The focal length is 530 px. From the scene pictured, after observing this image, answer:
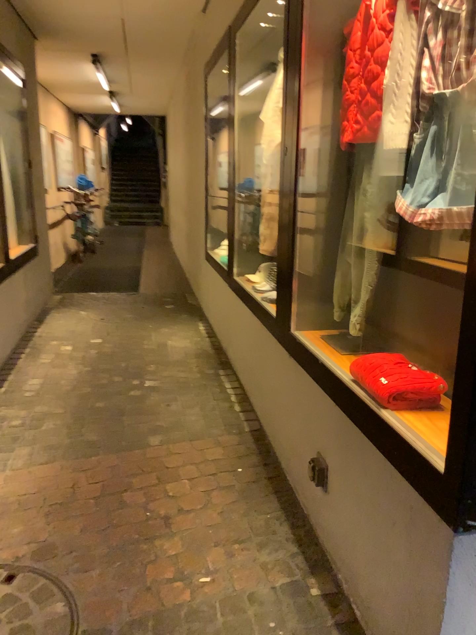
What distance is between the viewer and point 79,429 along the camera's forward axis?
269 centimetres

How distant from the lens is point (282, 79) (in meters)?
2.08

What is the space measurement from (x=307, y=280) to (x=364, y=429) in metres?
0.84

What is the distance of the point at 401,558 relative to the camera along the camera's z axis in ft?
4.15

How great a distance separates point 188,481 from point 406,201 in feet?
4.83

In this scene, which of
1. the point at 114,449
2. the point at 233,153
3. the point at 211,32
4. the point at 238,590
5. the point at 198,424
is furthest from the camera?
the point at 211,32

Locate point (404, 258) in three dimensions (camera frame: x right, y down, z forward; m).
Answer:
(0.55, -0.17, 1.74)

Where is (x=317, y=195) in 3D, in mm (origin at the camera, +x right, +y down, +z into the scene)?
(316, -450, 2070)

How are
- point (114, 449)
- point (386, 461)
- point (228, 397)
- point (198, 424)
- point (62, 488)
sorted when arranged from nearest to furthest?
point (386, 461) → point (62, 488) → point (114, 449) → point (198, 424) → point (228, 397)

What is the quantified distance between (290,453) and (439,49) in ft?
4.94

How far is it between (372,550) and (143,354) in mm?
2642

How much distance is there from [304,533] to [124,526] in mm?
675

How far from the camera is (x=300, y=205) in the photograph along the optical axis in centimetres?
210

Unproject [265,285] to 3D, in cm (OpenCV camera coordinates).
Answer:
(13, -12, 249)

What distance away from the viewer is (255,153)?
3051mm

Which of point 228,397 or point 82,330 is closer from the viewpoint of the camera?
point 228,397

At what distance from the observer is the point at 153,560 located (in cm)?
180

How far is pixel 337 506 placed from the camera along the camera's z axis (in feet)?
5.51

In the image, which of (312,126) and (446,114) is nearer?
(446,114)

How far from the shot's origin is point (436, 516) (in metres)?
1.11

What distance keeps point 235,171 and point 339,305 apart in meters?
1.77

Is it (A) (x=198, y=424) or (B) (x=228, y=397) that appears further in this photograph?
(B) (x=228, y=397)

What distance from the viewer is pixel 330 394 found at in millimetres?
1709
